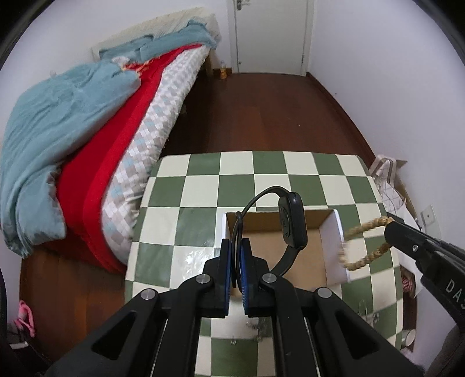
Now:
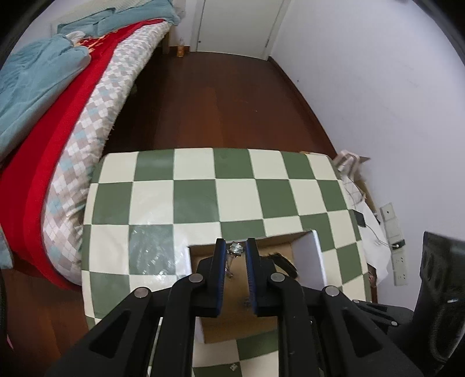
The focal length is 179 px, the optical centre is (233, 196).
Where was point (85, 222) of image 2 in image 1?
[142, 205]
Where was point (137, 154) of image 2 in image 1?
[189, 156]
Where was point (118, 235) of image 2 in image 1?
[170, 215]
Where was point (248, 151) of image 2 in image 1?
[283, 152]
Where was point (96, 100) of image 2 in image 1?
[151, 115]
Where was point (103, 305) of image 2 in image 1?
[146, 270]
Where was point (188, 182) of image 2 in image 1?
[231, 176]
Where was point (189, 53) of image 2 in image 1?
[232, 74]
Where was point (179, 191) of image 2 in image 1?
[223, 183]
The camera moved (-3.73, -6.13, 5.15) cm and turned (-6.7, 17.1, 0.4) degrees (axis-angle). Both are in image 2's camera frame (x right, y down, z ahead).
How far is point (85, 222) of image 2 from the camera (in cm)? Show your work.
Same point in image 1: (142, 205)
Lens distortion: too large to triangulate
Estimated depth ≈ 22.8 cm
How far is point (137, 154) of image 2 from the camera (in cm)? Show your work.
Same point in image 1: (189, 156)
Lens distortion: too large to triangulate
Estimated depth ≈ 30.8 cm
